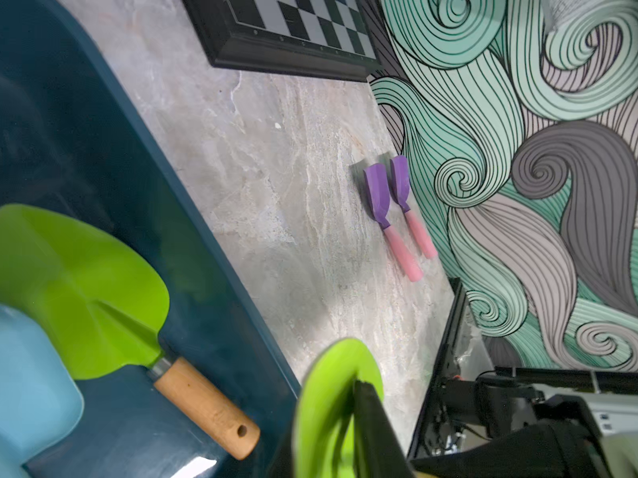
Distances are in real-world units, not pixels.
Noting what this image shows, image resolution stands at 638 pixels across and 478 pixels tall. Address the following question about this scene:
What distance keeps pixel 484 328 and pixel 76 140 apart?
2.793 ft

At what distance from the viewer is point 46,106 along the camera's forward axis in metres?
0.17

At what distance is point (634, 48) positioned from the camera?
382mm

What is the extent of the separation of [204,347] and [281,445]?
16.3cm

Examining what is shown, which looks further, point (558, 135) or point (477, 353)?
point (477, 353)

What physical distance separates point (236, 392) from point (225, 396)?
0.01 m

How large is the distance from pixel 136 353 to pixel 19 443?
2.19 inches

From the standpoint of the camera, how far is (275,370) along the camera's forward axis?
191mm

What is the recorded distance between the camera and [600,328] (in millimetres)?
550

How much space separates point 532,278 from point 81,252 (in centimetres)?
76.7

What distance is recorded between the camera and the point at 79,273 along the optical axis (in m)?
0.17

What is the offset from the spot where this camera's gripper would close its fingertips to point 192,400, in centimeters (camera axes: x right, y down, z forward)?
(-9.0, 4.9, 8.8)

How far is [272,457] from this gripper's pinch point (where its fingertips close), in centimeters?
16.7

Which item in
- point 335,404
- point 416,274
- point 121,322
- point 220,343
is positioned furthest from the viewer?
point 416,274

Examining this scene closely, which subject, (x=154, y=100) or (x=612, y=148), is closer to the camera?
(x=154, y=100)

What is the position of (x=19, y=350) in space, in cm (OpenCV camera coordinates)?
(-15.0, 5.3, 14.4)

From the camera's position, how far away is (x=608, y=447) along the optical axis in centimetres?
13.2

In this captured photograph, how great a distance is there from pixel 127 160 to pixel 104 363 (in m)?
0.12

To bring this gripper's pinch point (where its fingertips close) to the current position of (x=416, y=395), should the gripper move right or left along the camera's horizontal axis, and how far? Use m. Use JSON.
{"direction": "right", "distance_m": 0.149}

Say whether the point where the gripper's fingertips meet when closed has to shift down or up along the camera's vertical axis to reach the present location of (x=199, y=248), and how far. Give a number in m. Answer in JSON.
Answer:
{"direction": "up", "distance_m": 0.046}

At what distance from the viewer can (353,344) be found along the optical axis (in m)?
0.10

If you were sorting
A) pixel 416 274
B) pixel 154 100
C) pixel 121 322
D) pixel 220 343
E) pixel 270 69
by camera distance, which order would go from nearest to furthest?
pixel 121 322, pixel 220 343, pixel 154 100, pixel 270 69, pixel 416 274

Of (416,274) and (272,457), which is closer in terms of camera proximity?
(272,457)

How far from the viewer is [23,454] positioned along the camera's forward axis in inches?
5.57

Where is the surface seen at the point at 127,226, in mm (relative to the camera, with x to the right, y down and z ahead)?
(-131, -8, 193)

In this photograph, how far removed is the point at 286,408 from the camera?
20.2cm

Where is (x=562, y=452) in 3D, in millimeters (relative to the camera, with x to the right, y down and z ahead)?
(133, 109, 136)
